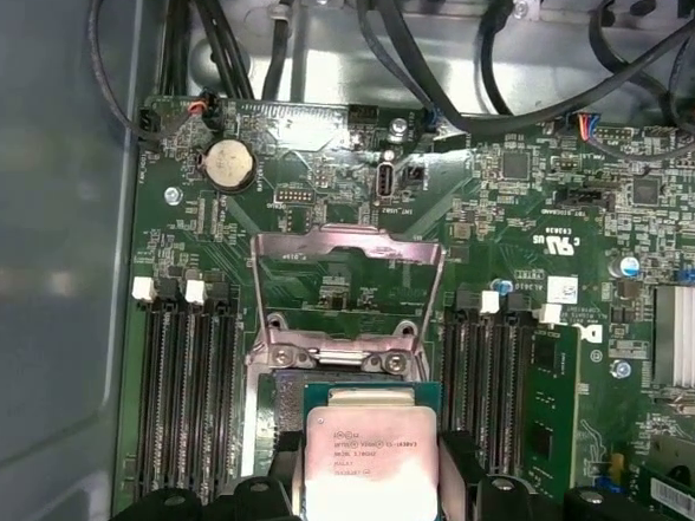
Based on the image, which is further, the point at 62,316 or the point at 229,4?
the point at 229,4

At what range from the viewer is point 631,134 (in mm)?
208

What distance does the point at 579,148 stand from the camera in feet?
0.677

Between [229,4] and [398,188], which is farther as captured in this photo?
[229,4]

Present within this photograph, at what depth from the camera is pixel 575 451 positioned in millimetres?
163

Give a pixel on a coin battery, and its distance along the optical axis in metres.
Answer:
[229, 162], 0.195 metres

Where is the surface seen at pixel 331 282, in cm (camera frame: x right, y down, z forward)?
(-0.7, 1.0, 19.9)

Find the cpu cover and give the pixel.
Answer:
(346, 241)

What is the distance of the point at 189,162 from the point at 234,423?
0.367 feet

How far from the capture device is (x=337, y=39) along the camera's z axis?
221 millimetres

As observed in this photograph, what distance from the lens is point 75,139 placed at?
15.8 centimetres

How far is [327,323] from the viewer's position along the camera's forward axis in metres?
0.197

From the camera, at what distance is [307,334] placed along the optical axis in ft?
0.637

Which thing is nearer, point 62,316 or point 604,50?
point 62,316

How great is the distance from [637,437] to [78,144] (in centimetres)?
24.8

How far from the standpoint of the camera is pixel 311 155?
0.203 meters

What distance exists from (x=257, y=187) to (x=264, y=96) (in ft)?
0.157

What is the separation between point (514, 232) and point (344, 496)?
127 mm

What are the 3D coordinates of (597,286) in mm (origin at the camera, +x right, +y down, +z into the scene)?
(108, 11, 202)
